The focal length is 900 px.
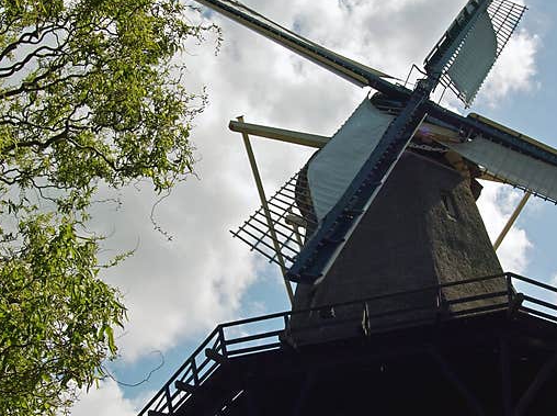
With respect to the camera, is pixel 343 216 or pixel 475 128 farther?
pixel 475 128

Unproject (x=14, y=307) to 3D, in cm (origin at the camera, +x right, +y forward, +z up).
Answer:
(-209, 722, -79)

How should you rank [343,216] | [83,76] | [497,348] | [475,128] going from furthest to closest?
[475,128]
[343,216]
[497,348]
[83,76]

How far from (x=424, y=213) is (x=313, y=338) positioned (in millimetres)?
4071

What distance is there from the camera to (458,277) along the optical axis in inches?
762

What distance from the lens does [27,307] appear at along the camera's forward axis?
23.7 ft

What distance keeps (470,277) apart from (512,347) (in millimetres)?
3523

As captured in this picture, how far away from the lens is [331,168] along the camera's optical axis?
70.9 ft

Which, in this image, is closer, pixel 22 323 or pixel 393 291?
pixel 22 323

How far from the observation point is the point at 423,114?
23147mm

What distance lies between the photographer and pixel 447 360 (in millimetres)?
16839

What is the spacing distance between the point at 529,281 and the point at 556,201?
6.36 meters

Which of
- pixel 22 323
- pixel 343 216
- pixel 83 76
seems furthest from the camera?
pixel 343 216

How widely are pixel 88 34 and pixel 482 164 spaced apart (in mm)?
15138

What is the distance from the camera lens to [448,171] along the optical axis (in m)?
22.6

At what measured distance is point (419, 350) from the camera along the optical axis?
53.0 ft

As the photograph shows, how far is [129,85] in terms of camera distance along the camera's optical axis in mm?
9200

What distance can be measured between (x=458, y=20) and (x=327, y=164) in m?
8.23

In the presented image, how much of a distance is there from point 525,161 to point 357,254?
5712 mm

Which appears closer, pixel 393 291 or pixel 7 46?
pixel 7 46

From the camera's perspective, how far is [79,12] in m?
9.15

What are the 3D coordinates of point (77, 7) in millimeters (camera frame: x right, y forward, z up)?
(-1978, 9158, 1972)

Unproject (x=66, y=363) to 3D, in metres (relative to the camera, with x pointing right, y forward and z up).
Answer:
(-1.77, 7.54, -1.30)
